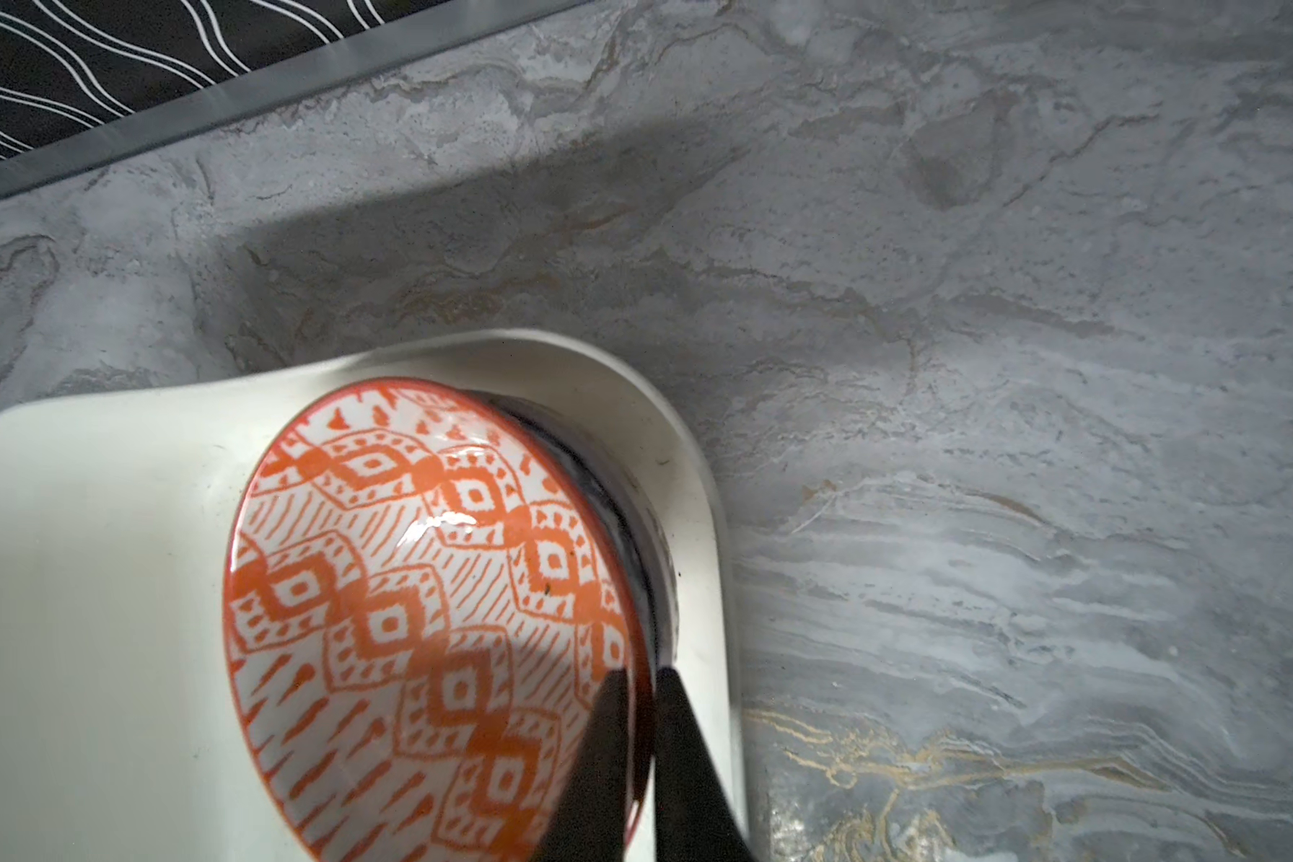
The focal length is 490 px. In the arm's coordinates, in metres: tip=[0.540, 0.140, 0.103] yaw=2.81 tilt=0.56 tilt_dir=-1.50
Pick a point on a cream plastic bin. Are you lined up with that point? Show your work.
Cream plastic bin: pixel (84, 561)
Spot straight below the gripper: (633, 696)
Offset right in the image: about -0.227 m
Offset up in the image: about 0.005 m
Image right, in the arm's axes = (cos(yaw), sin(yaw)) = (cos(2.81), sin(2.81)) = (-0.946, 0.326)
Image up, in the arm's axes = (-sin(yaw), cos(yaw)) = (-0.326, -0.946)
Move = offset right * image right + offset up * image up = -0.227 * (-0.946, 0.326) + 0.005 * (-0.326, -0.946) = (0.213, -0.079) m
Target = tip + move = (0.540, 0.140) + (0.213, -0.079) = (0.753, 0.061) m
Distance to move = sqrt(0.213^2 + (-0.079)^2) = 0.227 m
Lined up (within 0.02 m)? 0.227 >= 0.02, so no
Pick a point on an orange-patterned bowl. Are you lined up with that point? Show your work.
Orange-patterned bowl: pixel (421, 622)
Spot straight below the gripper: (633, 696)
Offset right in the image: about -0.080 m
Offset up in the image: about -0.006 m (measured in the arm's xy plane; from this camera angle, the point appears above the landing spot)
Image right, in the arm's axes = (cos(yaw), sin(yaw)) = (cos(2.81), sin(2.81)) = (-0.946, 0.326)
Image up, in the arm's axes = (-sin(yaw), cos(yaw)) = (-0.326, -0.946)
Move = offset right * image right + offset up * image up = -0.080 * (-0.946, 0.326) + (-0.006) * (-0.326, -0.946) = (0.078, -0.020) m
Target = tip + move = (0.540, 0.140) + (0.078, -0.020) = (0.618, 0.120) m
Distance to move = sqrt(0.078^2 + (-0.020)^2) = 0.081 m
Lined up (within 0.02 m)? 0.081 >= 0.02, so no
